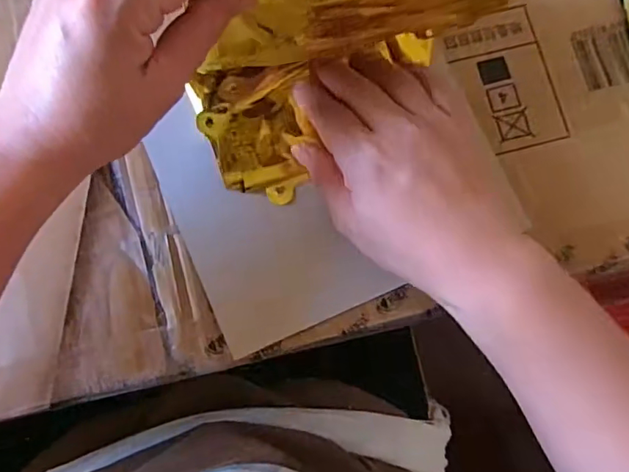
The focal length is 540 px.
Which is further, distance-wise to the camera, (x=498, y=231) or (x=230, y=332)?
(x=230, y=332)

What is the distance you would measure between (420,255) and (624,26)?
23.0 cm

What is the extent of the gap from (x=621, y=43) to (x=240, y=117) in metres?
0.248

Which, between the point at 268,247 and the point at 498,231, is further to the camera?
the point at 268,247

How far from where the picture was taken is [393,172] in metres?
0.265

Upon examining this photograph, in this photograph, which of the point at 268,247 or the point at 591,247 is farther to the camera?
the point at 591,247

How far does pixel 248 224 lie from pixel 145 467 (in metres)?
0.197

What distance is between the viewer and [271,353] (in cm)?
31.2

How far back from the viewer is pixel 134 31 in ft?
0.638

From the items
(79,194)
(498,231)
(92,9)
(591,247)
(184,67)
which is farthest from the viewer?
(591,247)

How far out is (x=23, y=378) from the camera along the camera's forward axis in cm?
28.2

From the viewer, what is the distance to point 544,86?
0.359m

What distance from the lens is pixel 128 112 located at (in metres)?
0.214

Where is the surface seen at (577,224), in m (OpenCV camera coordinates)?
(0.155, -0.008, 0.353)

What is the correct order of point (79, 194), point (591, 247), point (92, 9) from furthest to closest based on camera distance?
point (591, 247) → point (79, 194) → point (92, 9)

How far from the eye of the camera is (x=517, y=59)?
359mm

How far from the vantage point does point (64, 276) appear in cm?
29.2

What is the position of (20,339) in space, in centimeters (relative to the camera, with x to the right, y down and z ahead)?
(-16.6, 5.8, 28.4)

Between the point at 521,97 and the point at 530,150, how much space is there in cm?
3.4

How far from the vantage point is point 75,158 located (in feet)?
0.706

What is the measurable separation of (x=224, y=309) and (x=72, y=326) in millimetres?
87

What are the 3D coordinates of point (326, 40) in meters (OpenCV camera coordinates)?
(0.004, -0.101, 0.279)

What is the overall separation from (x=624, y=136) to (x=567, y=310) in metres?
0.151
